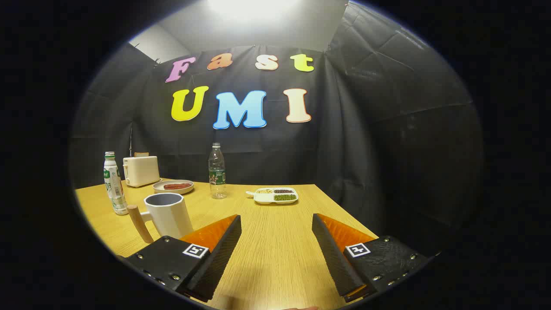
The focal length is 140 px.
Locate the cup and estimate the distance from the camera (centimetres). column 168, row 214, 15.5 cm
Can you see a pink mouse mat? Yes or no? No
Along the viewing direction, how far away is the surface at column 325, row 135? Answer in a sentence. In this image, the depth of the surface at column 325, row 135 is roughly 86.4 cm.
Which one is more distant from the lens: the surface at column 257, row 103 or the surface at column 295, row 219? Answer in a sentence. Out of the surface at column 257, row 103 and the surface at column 295, row 219, the one further from the camera is the surface at column 257, row 103.
